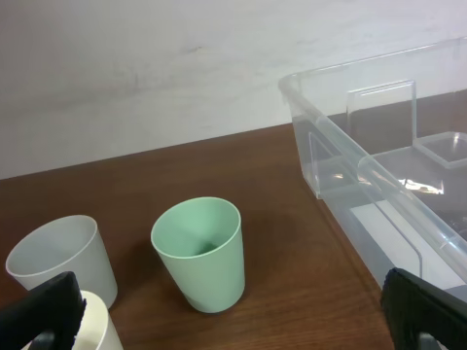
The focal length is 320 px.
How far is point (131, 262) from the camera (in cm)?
36.3
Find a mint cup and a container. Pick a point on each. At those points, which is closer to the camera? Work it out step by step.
Mint cup: pixel (197, 238), depth ≈ 31.2 cm
Container: pixel (419, 120), depth ≈ 44.4 cm
Compare the depths: 31.2 < 44.4
Answer: mint cup
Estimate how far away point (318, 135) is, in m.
0.282
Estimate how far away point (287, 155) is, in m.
0.513
